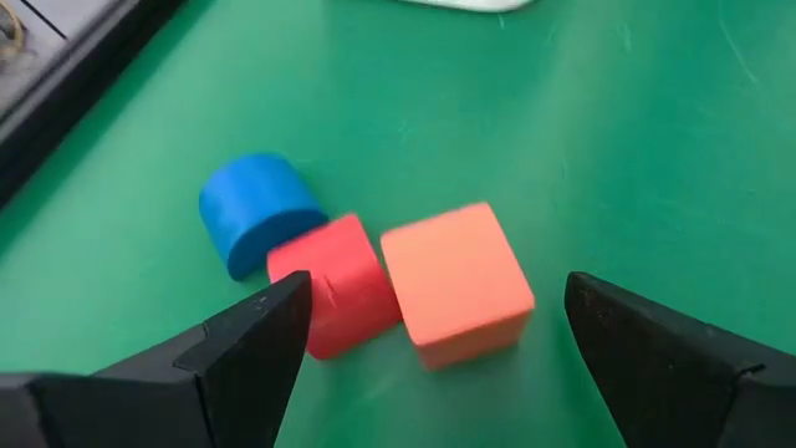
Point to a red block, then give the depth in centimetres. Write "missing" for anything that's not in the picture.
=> <331, 285>, 10.4 centimeters
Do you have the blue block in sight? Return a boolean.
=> true
